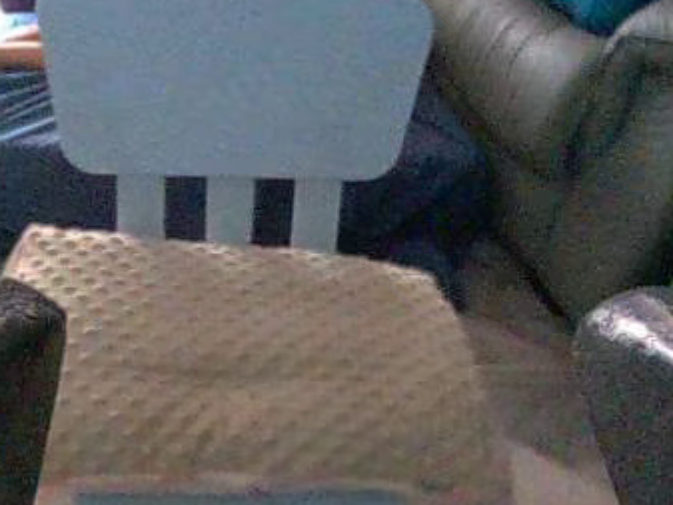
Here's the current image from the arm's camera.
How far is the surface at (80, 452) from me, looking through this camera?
Around 59.3 centimeters.
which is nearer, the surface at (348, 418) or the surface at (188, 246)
The surface at (348, 418).
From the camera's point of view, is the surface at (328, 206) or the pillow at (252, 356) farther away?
The surface at (328, 206).
